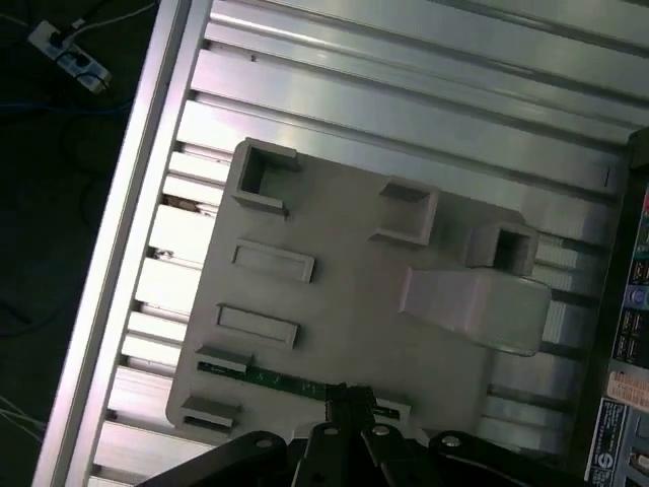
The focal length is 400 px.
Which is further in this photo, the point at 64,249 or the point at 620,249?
the point at 64,249

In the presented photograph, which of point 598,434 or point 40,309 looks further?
point 40,309

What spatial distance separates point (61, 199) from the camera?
1101 mm

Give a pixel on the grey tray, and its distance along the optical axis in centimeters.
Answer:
(345, 294), 28.4 centimeters

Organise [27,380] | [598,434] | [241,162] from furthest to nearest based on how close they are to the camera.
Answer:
[27,380] → [598,434] → [241,162]

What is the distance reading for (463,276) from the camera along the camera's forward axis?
6.52 inches

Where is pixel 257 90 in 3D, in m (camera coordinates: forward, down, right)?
(0.296, -0.117, -0.049)

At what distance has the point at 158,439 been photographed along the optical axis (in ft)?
0.93

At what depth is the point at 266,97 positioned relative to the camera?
29.6 cm

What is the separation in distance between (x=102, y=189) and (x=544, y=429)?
1.16 meters

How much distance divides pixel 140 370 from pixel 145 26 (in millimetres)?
1165

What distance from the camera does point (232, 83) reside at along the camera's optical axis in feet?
0.97

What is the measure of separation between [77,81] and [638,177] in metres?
1.29

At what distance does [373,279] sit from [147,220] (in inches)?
6.63

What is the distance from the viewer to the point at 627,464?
26.8cm

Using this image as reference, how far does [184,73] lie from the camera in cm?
29.4

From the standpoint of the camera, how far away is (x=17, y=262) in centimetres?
109.4

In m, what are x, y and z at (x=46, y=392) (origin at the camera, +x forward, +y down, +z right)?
(1.089, 0.391, -0.759)
